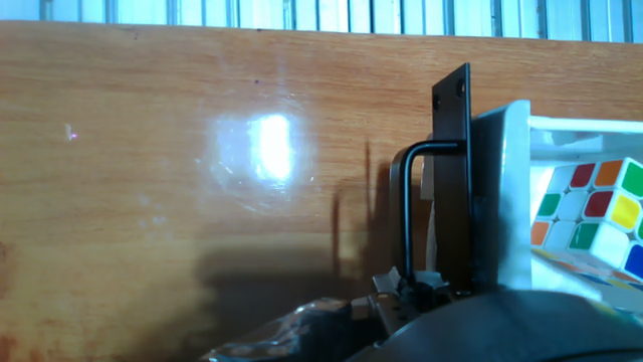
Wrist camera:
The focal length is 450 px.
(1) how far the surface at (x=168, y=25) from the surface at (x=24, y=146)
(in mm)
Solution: 136
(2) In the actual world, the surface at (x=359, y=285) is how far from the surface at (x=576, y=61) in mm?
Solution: 278
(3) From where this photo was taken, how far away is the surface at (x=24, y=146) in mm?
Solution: 329
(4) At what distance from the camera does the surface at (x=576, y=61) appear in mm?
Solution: 411
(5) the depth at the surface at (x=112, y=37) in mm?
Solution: 342
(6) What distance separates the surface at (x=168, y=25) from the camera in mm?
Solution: 350
